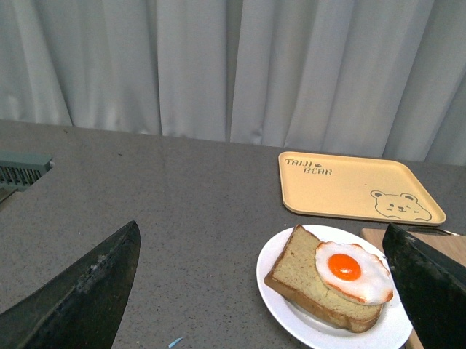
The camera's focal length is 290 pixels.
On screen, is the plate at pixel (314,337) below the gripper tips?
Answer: yes
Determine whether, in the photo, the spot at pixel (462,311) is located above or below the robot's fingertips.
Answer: below
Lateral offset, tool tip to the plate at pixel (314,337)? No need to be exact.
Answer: right by 8 cm
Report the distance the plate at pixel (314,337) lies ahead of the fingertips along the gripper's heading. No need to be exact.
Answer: 11 cm
